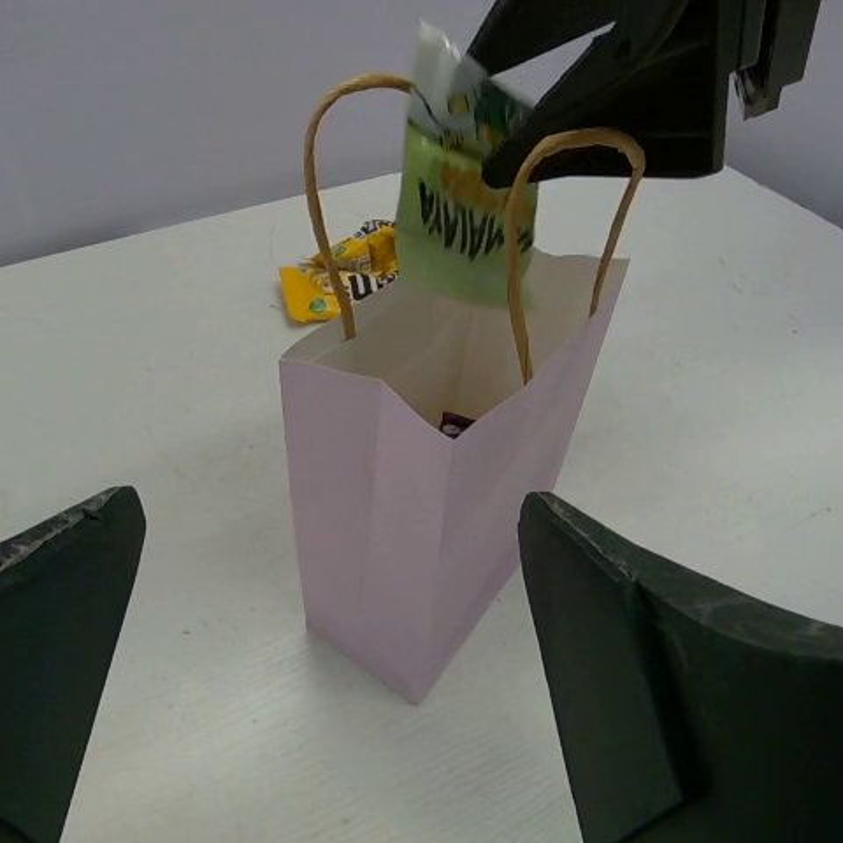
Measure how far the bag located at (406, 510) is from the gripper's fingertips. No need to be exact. 13 cm
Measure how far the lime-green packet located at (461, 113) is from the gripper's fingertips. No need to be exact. 17 cm
